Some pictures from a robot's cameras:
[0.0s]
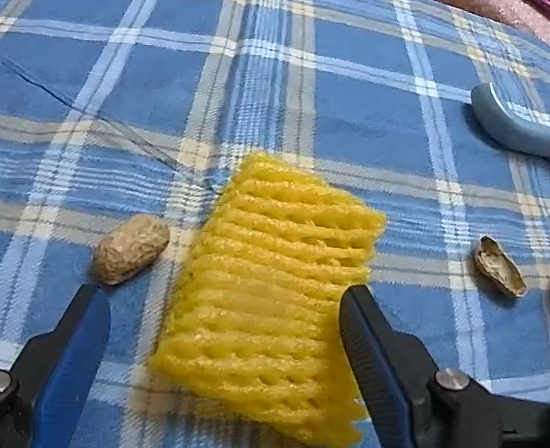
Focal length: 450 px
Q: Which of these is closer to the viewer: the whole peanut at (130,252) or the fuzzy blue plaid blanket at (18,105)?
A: The whole peanut
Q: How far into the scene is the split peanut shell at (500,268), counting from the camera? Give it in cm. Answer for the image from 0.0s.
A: 15.7 cm
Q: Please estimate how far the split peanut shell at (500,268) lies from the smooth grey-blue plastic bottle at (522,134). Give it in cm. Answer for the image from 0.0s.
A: 7.9 cm
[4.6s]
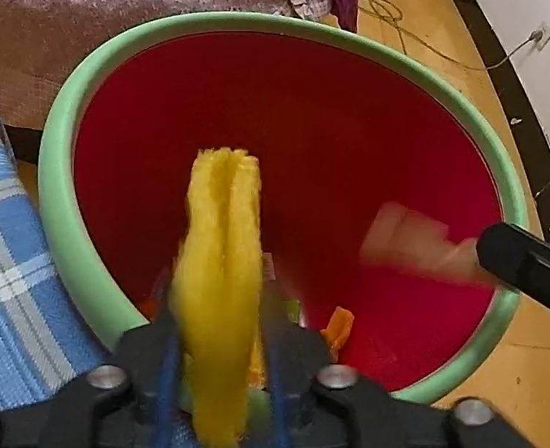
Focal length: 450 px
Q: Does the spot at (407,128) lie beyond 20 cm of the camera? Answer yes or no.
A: Yes
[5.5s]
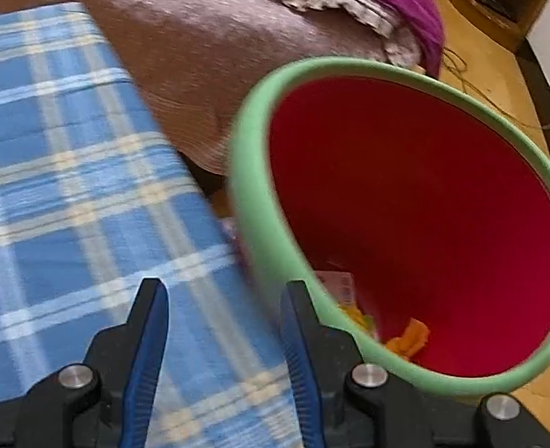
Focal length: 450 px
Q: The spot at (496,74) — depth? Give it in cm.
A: 173.8 cm
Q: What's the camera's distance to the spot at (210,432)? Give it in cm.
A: 17.1 cm
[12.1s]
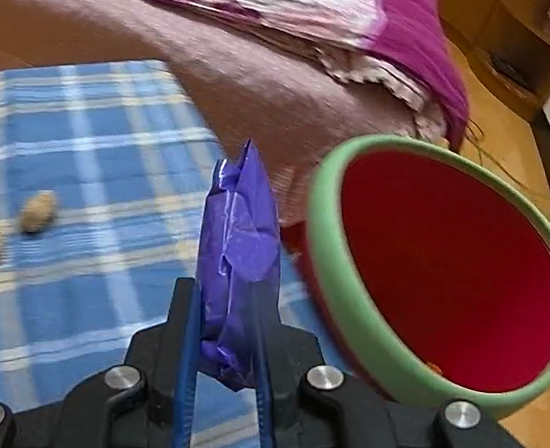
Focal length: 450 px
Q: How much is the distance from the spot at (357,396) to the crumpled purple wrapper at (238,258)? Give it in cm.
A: 6.0 cm
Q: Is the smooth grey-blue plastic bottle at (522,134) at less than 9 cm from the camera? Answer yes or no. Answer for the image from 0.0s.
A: No
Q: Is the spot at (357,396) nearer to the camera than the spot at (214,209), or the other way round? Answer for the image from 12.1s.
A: The spot at (357,396)
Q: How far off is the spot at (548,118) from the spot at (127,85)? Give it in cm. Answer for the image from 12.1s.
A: 223.0 cm
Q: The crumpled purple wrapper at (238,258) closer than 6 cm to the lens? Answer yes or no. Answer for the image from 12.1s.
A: No
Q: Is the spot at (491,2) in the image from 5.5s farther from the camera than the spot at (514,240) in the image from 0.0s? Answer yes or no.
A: Yes
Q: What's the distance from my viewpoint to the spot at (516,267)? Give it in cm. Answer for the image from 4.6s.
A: 14.3 cm
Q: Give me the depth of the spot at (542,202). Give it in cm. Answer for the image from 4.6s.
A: 118.8 cm
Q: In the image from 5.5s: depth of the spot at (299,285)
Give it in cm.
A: 12.1 cm
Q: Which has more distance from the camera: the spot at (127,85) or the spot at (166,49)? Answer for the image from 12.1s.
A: The spot at (166,49)
